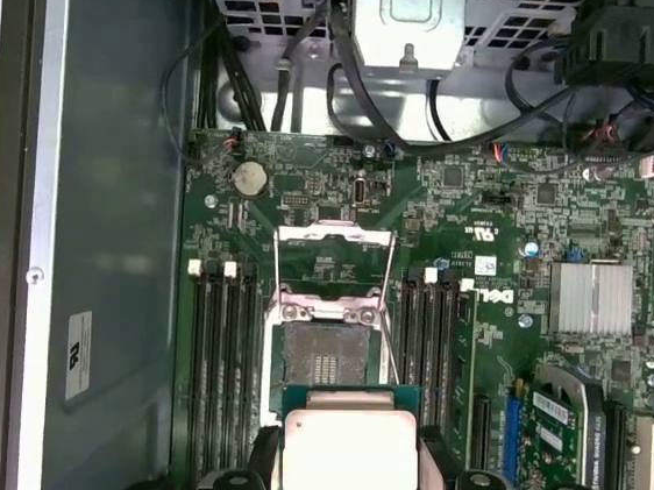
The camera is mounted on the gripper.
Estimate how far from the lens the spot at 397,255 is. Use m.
approx. 0.282 m
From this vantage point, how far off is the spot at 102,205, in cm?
approx. 18.5 cm
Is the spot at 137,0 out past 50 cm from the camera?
no
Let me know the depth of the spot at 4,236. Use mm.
approx. 127 mm
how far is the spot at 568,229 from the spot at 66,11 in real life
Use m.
approx. 0.276 m
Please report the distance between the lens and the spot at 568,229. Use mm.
approx. 284 mm
